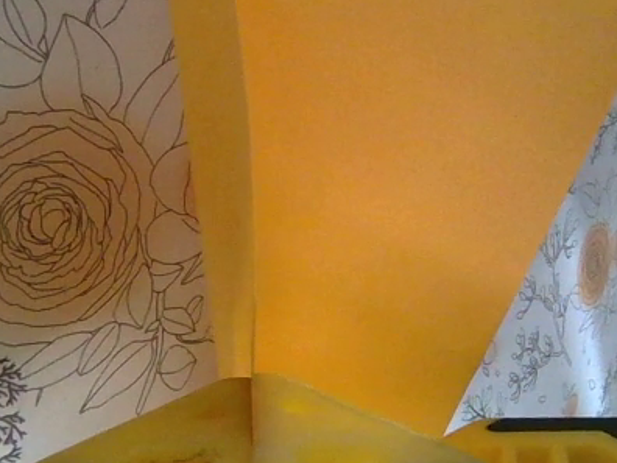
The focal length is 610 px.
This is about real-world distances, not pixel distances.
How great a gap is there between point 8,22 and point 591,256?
0.27m

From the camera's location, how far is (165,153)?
0.381 feet

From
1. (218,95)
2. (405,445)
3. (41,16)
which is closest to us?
(405,445)

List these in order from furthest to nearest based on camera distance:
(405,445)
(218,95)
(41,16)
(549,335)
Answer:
1. (549,335)
2. (218,95)
3. (41,16)
4. (405,445)

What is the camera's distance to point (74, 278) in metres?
0.11

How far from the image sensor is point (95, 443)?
0.233 ft

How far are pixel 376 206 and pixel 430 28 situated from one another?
3.7 centimetres

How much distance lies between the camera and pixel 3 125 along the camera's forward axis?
92mm

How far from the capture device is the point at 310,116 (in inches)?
4.79

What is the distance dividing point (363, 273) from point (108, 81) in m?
0.07

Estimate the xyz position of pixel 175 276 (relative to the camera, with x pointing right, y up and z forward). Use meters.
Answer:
(-0.027, -0.009, 0.122)

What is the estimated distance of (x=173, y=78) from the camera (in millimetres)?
114

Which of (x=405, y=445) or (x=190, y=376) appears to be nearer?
(x=405, y=445)

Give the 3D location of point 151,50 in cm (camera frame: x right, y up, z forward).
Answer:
(-2.9, 3.4, 11.0)

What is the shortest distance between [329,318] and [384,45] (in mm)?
58

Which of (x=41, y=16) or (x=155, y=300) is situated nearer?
(x=41, y=16)

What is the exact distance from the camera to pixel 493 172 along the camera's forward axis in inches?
5.09

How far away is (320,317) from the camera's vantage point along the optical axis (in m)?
0.13

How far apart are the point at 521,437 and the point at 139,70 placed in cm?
12.1

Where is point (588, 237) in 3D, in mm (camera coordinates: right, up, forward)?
(123, -2, 284)

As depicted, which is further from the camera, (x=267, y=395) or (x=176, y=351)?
(x=176, y=351)

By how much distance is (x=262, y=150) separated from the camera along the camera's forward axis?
12.3 centimetres
